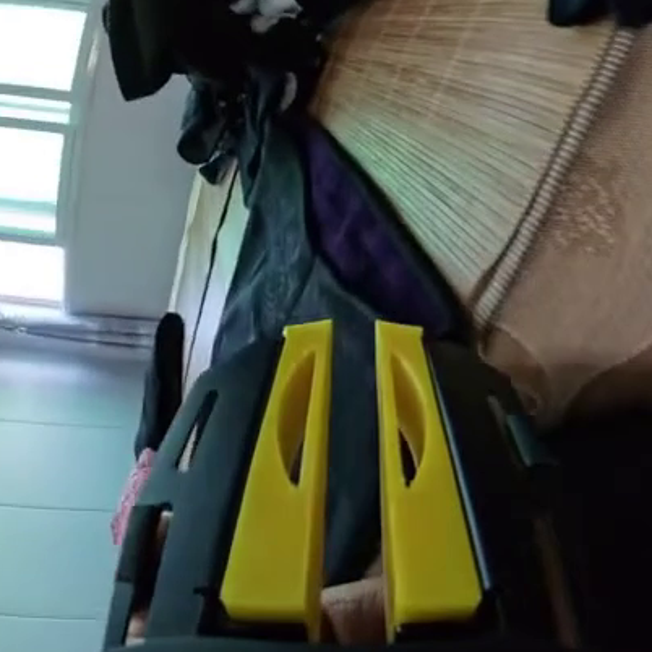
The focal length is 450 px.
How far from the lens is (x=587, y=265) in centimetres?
16.2

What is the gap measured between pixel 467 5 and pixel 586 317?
188mm

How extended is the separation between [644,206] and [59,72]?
2.80 metres

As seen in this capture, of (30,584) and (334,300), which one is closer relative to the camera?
(334,300)

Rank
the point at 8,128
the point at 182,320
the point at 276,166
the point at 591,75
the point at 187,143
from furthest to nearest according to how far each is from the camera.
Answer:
the point at 8,128 > the point at 182,320 > the point at 187,143 > the point at 276,166 > the point at 591,75

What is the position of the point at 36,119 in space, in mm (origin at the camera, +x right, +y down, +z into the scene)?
(-1653, -1179, 2146)

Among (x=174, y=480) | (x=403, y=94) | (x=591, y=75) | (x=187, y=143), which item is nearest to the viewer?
(x=174, y=480)

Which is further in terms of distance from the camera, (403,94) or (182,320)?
(182,320)

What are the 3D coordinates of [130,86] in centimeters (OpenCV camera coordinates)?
(-23.6, -28.6, 47.6)

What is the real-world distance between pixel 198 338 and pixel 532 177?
917 millimetres

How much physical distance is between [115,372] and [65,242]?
88.2cm

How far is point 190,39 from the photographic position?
1.581 ft

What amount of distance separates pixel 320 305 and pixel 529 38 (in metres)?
0.21

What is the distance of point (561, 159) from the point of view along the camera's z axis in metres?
0.15

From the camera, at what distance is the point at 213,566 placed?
0.06 m

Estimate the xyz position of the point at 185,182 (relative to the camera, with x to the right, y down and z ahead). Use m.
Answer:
(-0.786, -0.800, 2.406)

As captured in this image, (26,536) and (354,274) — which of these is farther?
(26,536)

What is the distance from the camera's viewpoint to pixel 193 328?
109.5 cm

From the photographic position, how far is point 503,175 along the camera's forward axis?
17.9 centimetres

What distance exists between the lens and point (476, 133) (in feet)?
0.65

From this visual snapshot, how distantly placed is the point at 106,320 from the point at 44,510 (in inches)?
50.77

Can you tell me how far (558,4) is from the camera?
13.6 centimetres

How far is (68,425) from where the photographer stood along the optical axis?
2353 millimetres
